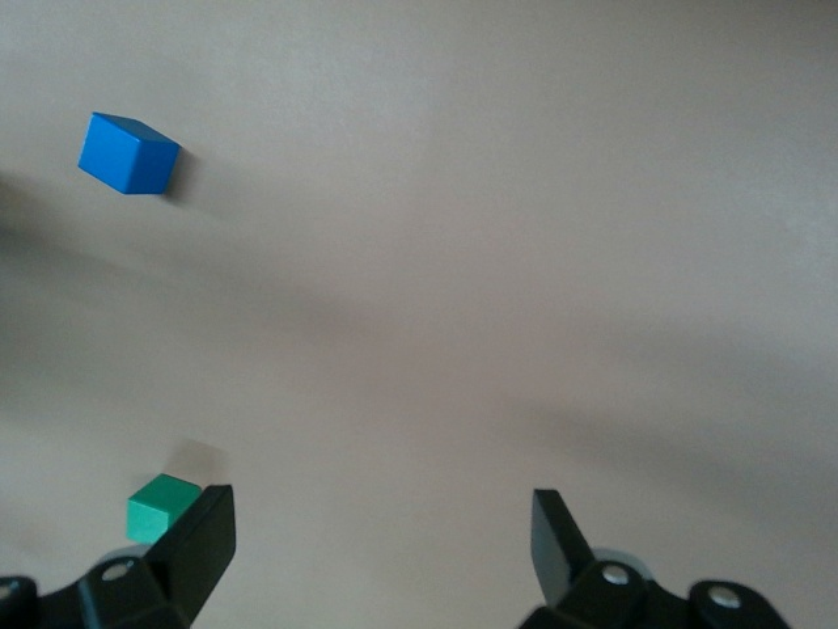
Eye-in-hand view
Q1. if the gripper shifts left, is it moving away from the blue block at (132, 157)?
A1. No.

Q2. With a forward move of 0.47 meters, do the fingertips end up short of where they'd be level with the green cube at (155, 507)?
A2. No.

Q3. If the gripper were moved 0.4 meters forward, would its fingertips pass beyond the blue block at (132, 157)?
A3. Yes.

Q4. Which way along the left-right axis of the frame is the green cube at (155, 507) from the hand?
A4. Left.

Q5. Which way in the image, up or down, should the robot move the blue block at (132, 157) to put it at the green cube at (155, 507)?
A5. Down.

